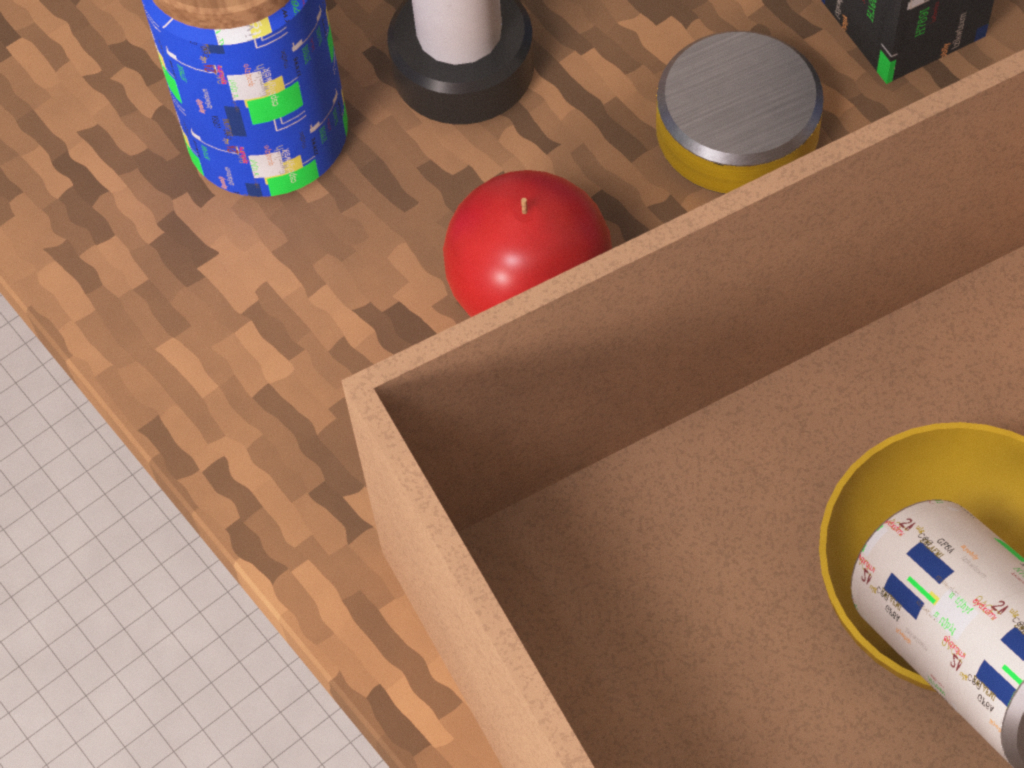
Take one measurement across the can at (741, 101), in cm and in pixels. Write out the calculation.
Physical span ≈ 8.8 cm
Edges: (658, 142), (813, 67)
Span in pixels = √((813 - 658)² + (142 - 67)²) = 172 px
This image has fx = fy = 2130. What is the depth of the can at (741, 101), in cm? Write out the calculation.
Depth = focal length × physical span / span in pixels = 2130 × 8.8 / 172 = 109.0 cm
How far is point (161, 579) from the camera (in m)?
2.042
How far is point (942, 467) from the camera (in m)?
0.992
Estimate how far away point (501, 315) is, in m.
0.873
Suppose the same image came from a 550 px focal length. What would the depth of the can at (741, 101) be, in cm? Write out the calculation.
Depth = focal length × physical span / span in pixels = 550 × 8.8 / 172 = 28.1 cm
